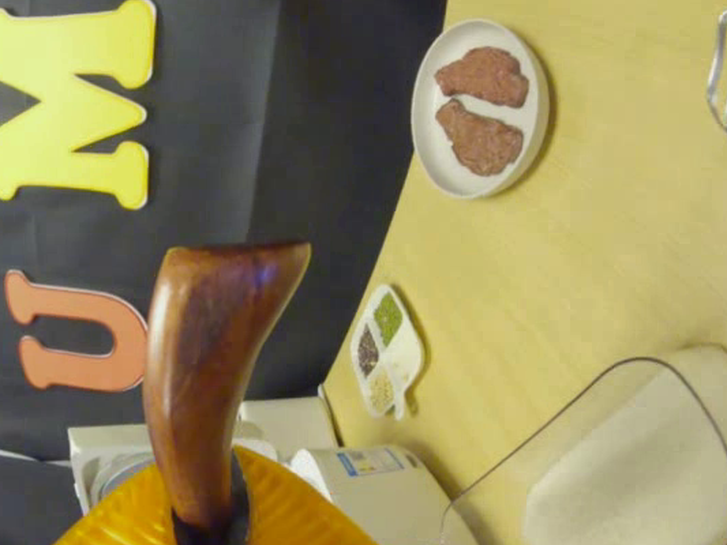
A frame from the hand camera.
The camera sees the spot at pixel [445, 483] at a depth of 0.468 m.
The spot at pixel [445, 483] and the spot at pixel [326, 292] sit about 0.415 m from each other.
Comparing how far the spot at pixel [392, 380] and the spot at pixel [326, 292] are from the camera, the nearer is the spot at pixel [392, 380].
